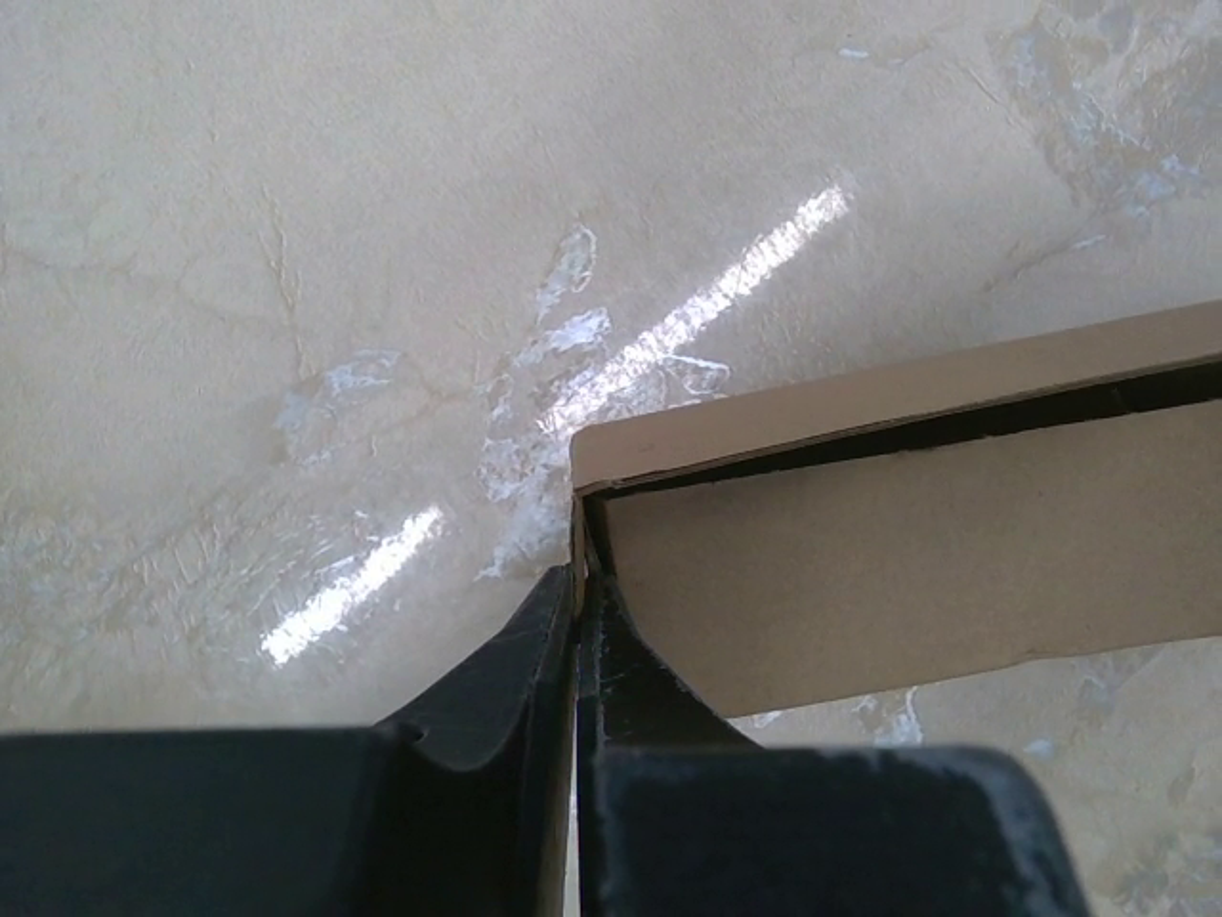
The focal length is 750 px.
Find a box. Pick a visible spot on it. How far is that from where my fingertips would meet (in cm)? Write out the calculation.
Where the fingertips would meet: pixel (582, 587), depth ~ 14.8 cm
Box: pixel (1003, 505), depth ~ 14.7 cm
Forward = object depth - fingertip depth = 14.7 - 14.8 = -0.1 cm
Right of the fingertips ~ 8.3 cm
Down from the fingertips ~ -1.6 cm
Straight-line distance = sqrt(forward**2 + right**2 + down**2) = sqrt((-0.1)**2 + 8.3**2 + (-1.6)**2) = 8.5 cm
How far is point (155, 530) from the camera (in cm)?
23.7
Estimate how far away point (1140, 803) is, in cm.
24.3
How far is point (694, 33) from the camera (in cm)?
24.1
